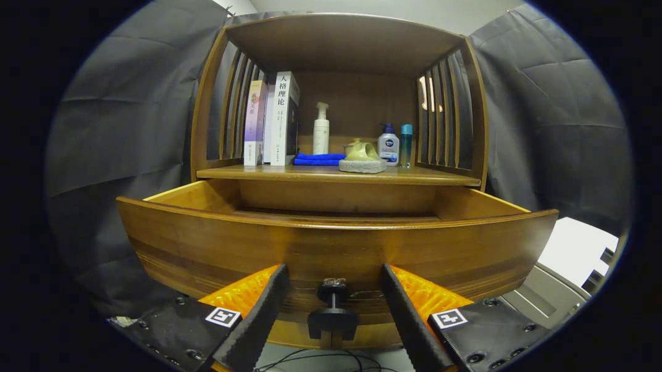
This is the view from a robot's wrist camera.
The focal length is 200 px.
| nearer the camera, the folded blue cloth at column 318, row 157 or the countertop at column 249, row 173 | countertop |
| camera range to the drawer at column 336, row 248 (centimeters) | 13.8 |
| depth to the white pump bottle at column 321, row 129 (centimeters) | 53.5 |
| the cabinet at column 339, row 100 camera distance (centimeters) | 61.4 |
